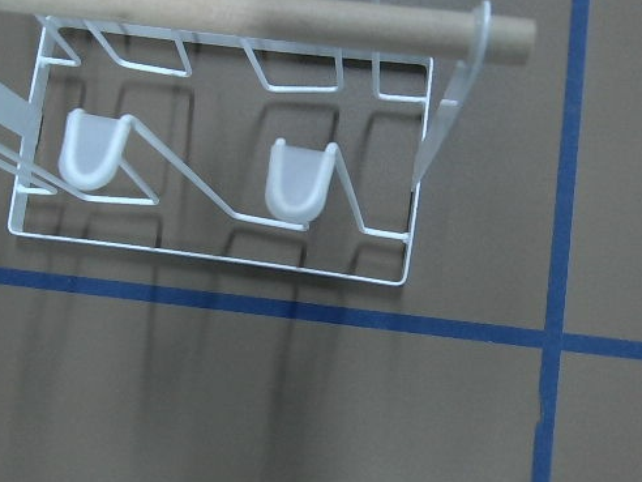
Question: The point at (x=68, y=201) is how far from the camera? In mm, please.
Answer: 350 mm

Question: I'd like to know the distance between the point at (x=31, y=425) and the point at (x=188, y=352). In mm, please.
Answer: 100 mm

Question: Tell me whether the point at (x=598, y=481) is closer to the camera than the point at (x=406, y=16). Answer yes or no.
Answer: No

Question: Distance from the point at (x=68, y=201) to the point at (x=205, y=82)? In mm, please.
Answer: 107 mm

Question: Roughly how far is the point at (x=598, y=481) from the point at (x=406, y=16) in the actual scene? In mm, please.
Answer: 275 mm

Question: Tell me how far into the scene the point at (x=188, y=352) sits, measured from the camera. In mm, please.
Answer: 339 mm

